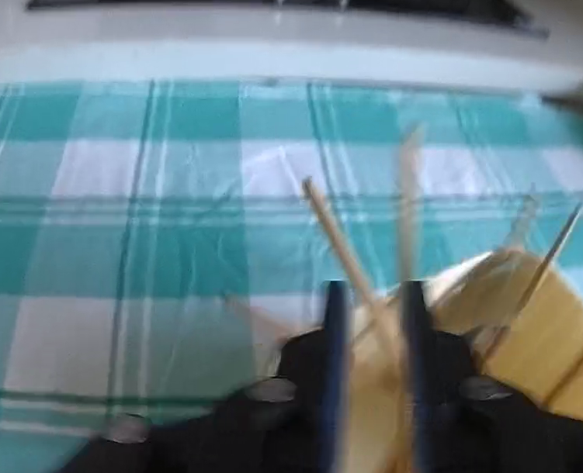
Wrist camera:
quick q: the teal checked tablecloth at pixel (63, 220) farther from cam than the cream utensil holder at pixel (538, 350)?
yes
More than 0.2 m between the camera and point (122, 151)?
yes
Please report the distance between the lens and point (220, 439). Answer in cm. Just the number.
7.6
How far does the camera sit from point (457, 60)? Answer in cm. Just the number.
53.3
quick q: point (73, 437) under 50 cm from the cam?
yes
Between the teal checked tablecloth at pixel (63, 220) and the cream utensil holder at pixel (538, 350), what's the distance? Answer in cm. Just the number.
35.8
